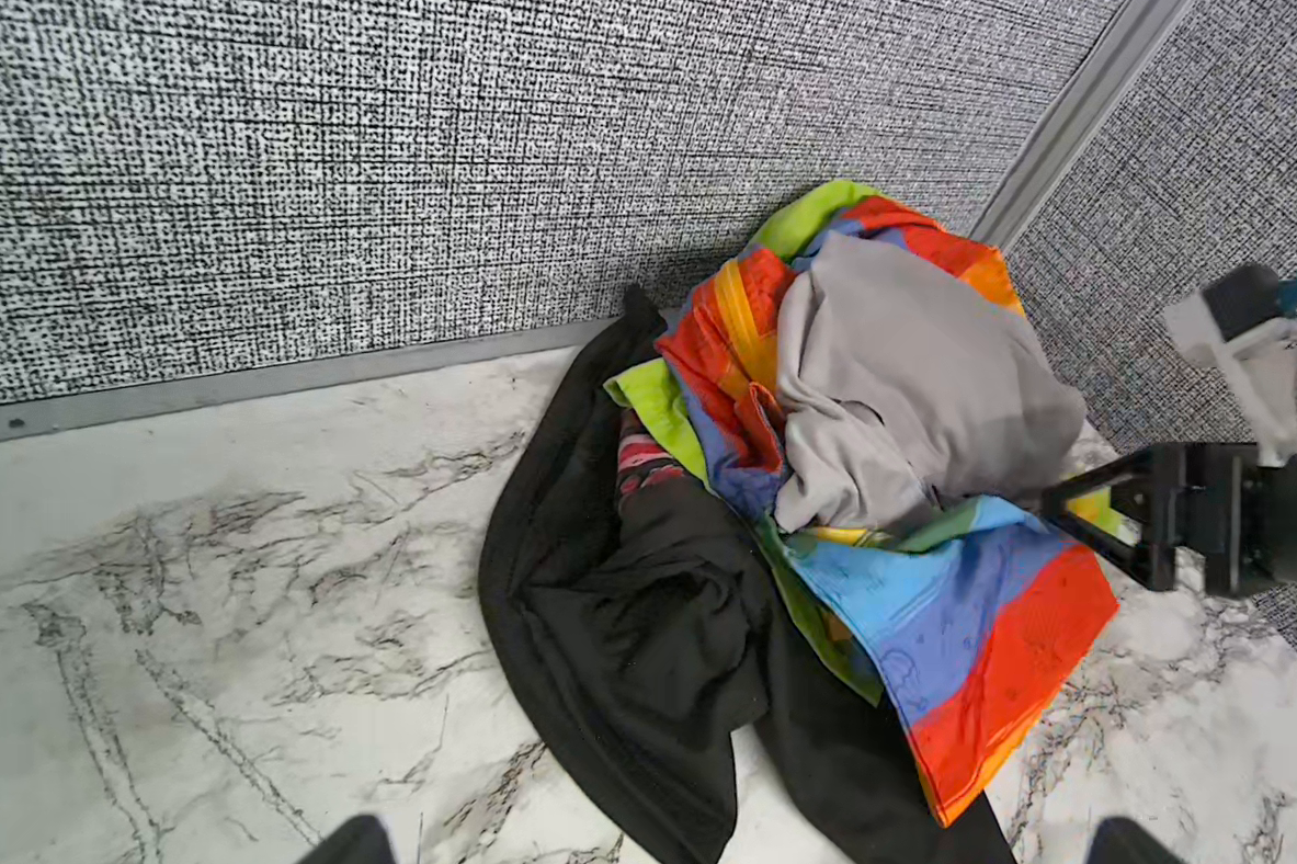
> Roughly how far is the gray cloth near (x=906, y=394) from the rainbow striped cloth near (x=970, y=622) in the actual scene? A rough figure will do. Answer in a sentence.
My estimate is 12 centimetres.
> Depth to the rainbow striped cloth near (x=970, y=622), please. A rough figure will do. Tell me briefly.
Depth: 36 centimetres.
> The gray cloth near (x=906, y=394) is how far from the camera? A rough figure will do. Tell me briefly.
Roughly 40 centimetres.
